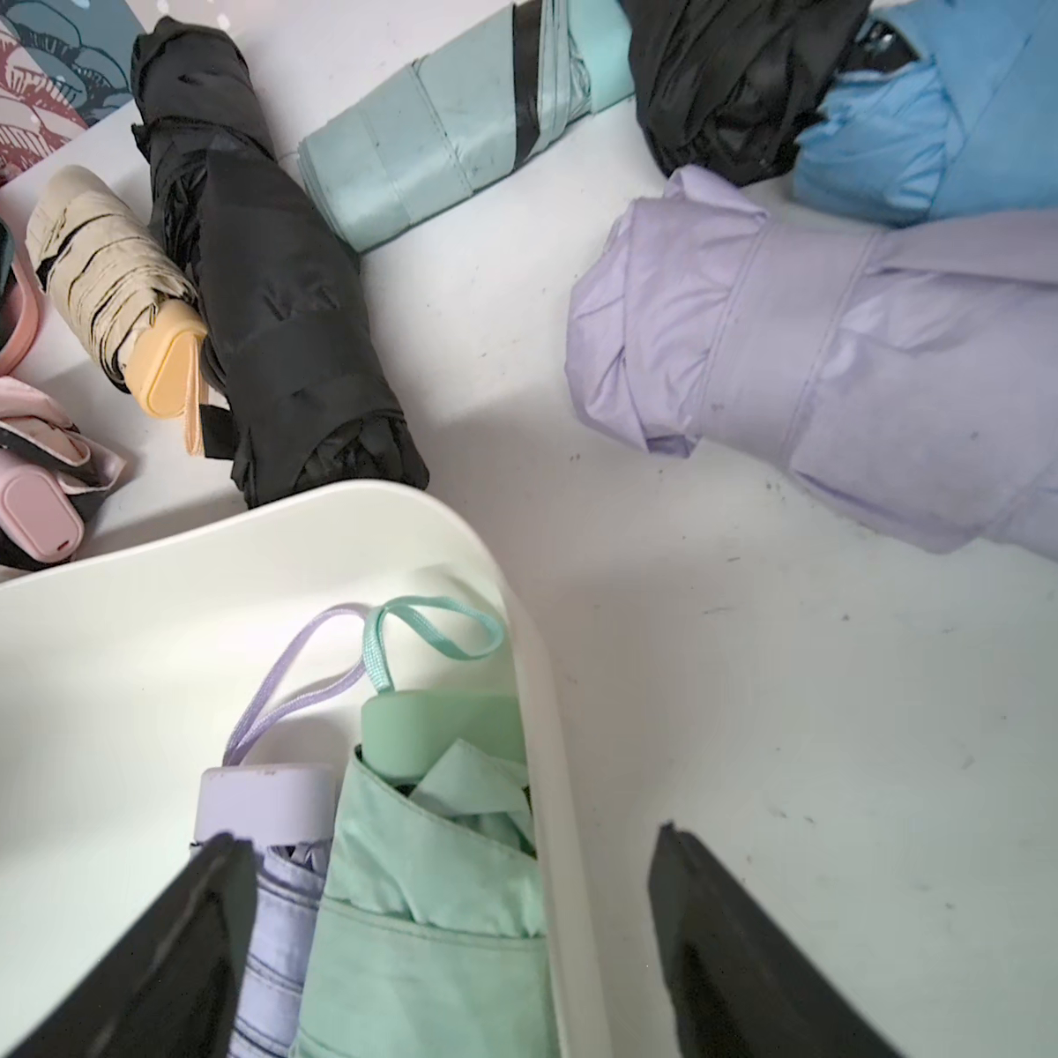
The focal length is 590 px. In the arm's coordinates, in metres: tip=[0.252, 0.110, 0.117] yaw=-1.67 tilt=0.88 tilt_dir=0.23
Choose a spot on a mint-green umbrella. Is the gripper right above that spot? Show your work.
Mint-green umbrella: at (420, 915)
Where the gripper would land: (573, 811)
Offset right in the picture ~ -0.030 m
Offset up in the picture ~ -0.020 m
Picture right, in the arm's axes = (cos(yaw), sin(yaw)) = (cos(-1.67), sin(-1.67)) = (-0.099, -0.995)
Picture up, in the arm's axes = (-sin(yaw), cos(yaw)) = (0.995, -0.099)
Move = offset right * picture right + offset up * picture up = -0.030 * (-0.099, -0.995) + (-0.020) * (0.995, -0.099) = (-0.017, 0.032) m
New position = tip + move = (0.252, 0.110) + (-0.017, 0.032) = (0.235, 0.142) m
Distance to move = sqrt((-0.017)**2 + 0.032**2) = 0.036 m
Lined up (within 0.02 m)? 0.036 >= 0.02, so no
